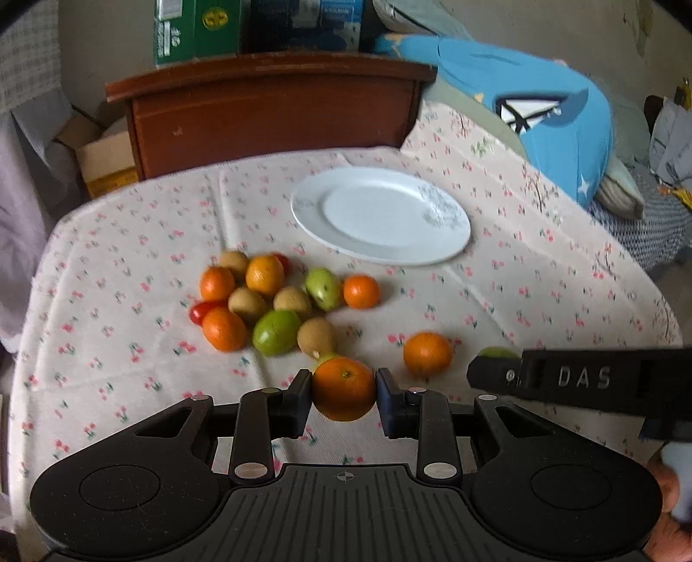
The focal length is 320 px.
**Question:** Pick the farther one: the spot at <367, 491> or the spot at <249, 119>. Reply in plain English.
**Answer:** The spot at <249, 119> lies farther out.

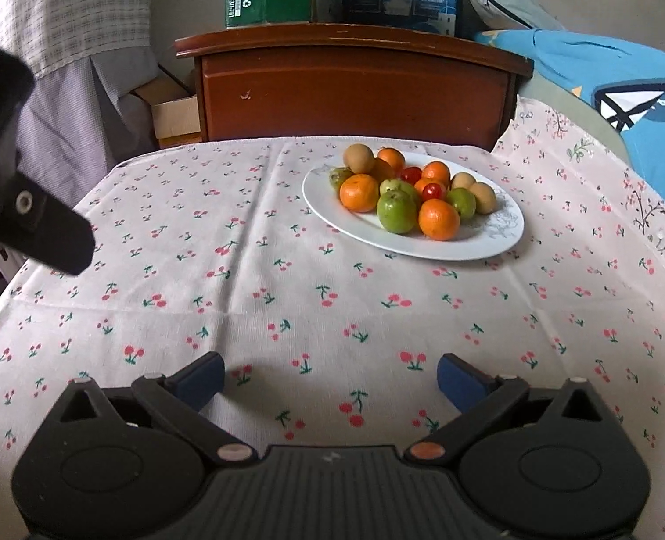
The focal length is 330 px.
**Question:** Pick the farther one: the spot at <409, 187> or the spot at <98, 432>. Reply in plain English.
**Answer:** The spot at <409, 187> lies farther out.

